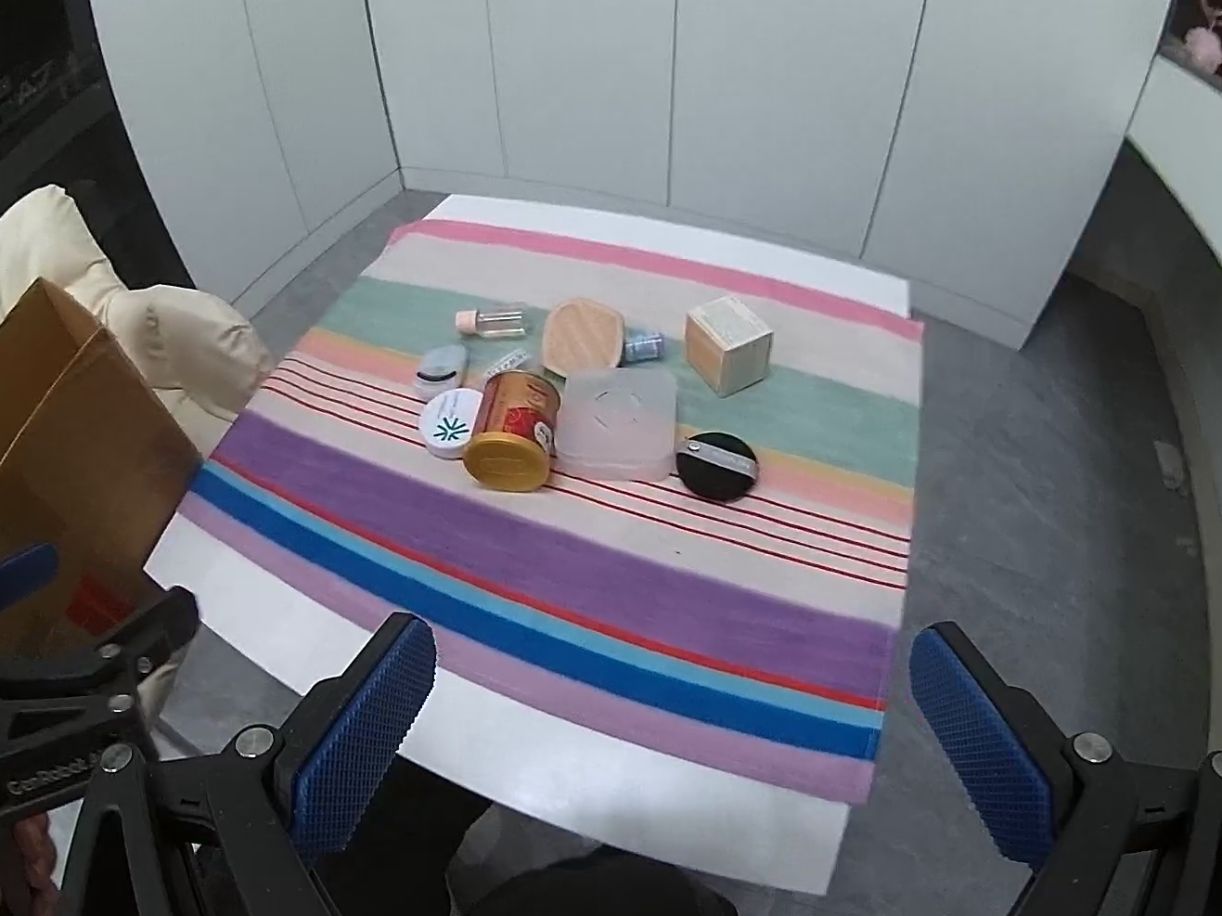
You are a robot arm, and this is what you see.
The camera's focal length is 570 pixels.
Prompt: Asked which side of the black round compact the gold lid is on, which answer would be a lie, left or right?
Response: right

Prompt: Scanning the picture left to right like English text, which would you reach first, the gold lid or the black round compact?
Response: the gold lid

